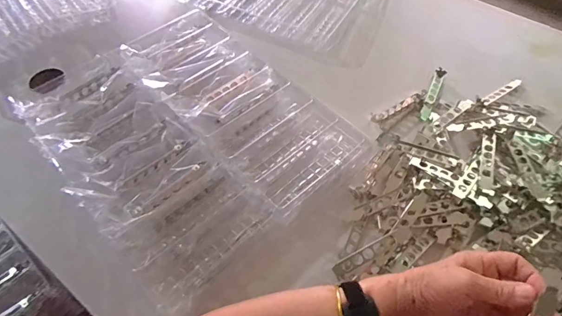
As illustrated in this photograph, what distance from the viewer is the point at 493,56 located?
2.297 ft

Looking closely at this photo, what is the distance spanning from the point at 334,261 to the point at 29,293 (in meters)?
0.499

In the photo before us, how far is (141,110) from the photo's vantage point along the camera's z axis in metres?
0.549

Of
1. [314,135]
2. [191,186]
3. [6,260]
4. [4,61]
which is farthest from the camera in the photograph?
[4,61]

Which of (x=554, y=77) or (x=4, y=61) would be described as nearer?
(x=554, y=77)

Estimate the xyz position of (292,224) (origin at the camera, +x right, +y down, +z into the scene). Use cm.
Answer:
(1.6, 8.8, 47.9)

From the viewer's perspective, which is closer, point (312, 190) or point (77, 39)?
point (312, 190)

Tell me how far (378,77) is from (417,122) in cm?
13.0

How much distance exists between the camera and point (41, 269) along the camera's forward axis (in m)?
0.626

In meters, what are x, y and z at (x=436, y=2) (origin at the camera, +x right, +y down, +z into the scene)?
(0.353, -0.353, 0.804)

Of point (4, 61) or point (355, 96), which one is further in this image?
point (4, 61)

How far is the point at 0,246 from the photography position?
0.648m

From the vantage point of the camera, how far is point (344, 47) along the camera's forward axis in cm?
71.6

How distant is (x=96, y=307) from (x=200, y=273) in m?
0.138

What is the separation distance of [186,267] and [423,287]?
273mm

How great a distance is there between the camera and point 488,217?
1.567 ft

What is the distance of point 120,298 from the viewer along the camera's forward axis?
45.4 cm

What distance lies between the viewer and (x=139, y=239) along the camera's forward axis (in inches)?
18.56

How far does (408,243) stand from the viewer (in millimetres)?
475

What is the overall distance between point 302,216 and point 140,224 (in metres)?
0.206

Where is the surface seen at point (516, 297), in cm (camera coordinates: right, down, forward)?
(23.2, 13.8, 34.1)

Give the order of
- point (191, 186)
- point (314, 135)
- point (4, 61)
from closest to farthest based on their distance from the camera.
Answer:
point (191, 186) < point (314, 135) < point (4, 61)

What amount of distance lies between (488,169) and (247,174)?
34.6cm
